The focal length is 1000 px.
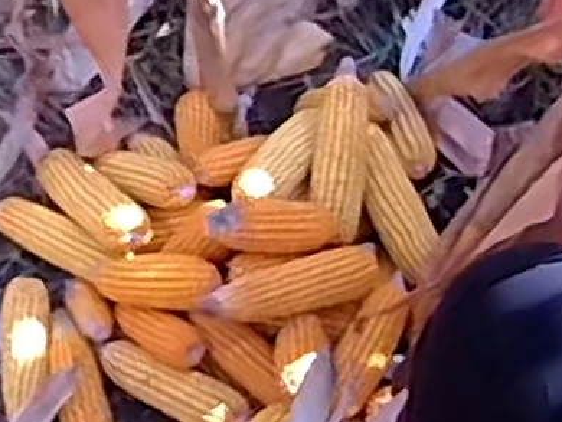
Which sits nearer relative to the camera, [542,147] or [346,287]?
[542,147]

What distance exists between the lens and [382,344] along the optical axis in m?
0.916

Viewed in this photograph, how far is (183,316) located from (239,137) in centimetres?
21.0

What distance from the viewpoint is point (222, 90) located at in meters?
0.990

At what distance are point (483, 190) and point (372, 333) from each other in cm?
21.8

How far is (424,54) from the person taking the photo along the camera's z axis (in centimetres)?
114.9

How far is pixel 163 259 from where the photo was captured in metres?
0.965

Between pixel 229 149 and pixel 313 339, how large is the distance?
237 millimetres

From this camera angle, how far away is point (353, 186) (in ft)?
3.301

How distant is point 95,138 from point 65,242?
0.115 meters

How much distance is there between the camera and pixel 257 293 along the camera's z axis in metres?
0.910

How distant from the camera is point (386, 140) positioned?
1051 mm

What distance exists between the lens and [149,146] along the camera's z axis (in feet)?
3.656

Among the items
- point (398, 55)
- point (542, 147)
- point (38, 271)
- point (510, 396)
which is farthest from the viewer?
point (398, 55)

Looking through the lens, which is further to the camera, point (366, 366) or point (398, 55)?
point (398, 55)

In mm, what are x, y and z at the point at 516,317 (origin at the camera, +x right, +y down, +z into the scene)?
(124, 56, 527)

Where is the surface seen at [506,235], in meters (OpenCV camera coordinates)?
(0.134, 0.015, 0.597)

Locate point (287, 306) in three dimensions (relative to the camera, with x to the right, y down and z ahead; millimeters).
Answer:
(6, 89, 931)

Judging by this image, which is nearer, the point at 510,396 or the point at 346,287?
the point at 510,396

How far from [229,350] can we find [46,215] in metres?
0.260

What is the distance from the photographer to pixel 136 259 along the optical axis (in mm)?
982

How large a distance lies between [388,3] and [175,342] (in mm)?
495

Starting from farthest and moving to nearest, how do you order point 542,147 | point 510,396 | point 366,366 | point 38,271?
point 38,271 > point 366,366 > point 542,147 > point 510,396
